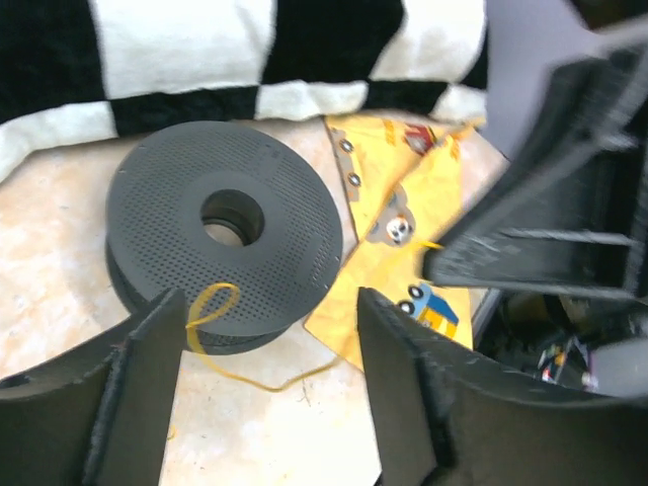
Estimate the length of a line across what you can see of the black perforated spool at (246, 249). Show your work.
True span ≈ 19.2 cm
Opposite edges: (116, 173), (324, 294)
Span in pixels = √((324 - 116)² + (294 - 173)²) = 241 px
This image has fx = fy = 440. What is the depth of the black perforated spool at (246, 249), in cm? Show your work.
Depth = focal length · true span / span in pixels = 440 · 19.2 / 241 = 35.1 cm
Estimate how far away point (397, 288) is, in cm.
45.2
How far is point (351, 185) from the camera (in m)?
0.509
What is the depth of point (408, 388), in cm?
9.4
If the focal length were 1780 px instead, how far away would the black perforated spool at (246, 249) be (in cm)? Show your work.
Depth = focal length · true span / span in pixels = 1780 · 19.2 / 241 = 141.8 cm
